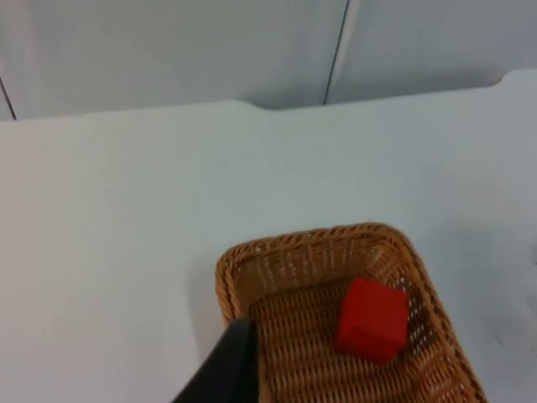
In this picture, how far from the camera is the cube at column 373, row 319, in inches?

Around 17.0 in

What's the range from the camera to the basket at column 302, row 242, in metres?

Around 0.474 m

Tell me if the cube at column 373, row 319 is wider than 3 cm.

Yes

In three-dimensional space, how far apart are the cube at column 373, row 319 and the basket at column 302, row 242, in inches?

Around 3.7 in

